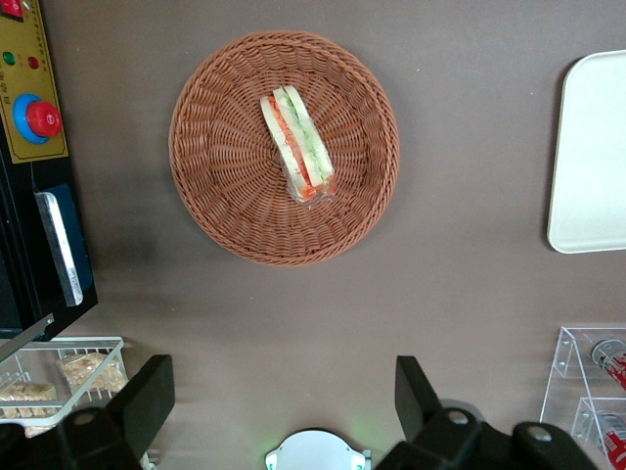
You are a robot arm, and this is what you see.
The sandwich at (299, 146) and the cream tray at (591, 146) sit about 39.1 centimetres from each other.
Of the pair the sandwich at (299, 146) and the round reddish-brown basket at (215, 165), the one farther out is the round reddish-brown basket.
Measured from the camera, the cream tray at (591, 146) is 50.1 centimetres away.
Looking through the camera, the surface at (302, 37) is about 43.2 centimetres away.
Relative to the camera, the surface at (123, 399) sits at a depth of 11.5 centimetres.
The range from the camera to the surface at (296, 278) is 59.5 centimetres.
